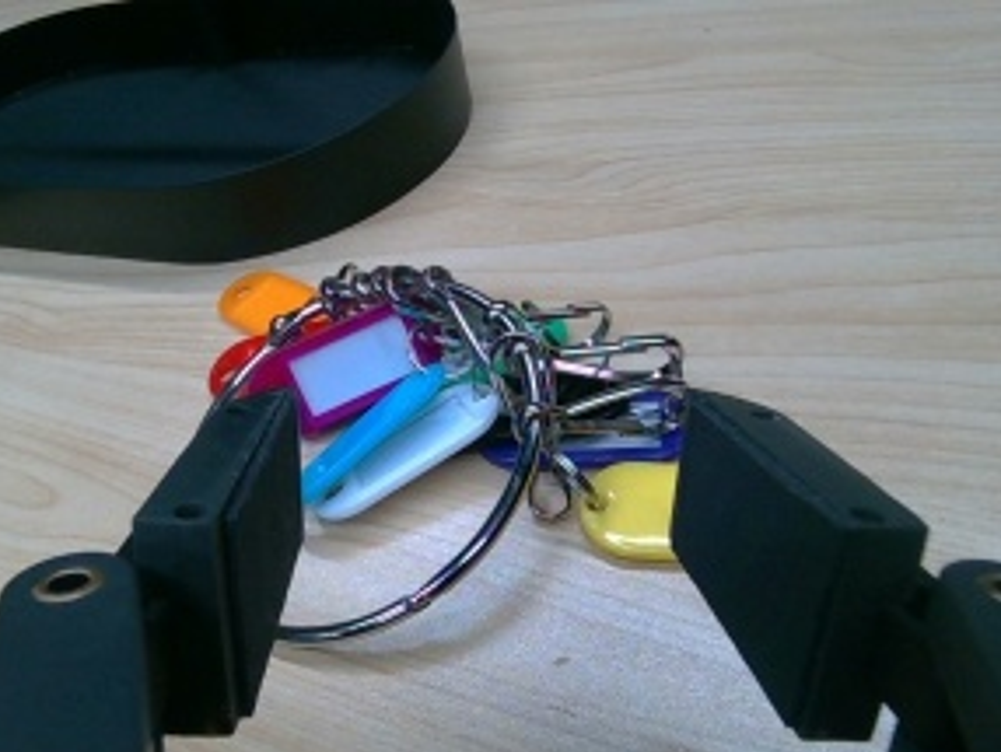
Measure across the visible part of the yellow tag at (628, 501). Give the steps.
True size ≈ 1.9 cm
Opposite edges: (628, 463), (628, 557)
Apparent size = 557 - 463 = 94 px
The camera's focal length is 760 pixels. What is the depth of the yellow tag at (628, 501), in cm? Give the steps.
Distance from the camera = focal length · true size / apparent size = 760 · 1.9 / 94 = 15.4 cm
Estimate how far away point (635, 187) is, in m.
0.229
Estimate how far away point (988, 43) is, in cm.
23.9
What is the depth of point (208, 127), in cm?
31.9
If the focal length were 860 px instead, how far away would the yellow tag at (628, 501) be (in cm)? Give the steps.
Distance from the camera = focal length · true size / apparent size = 860 · 1.9 / 94 = 17.4 cm
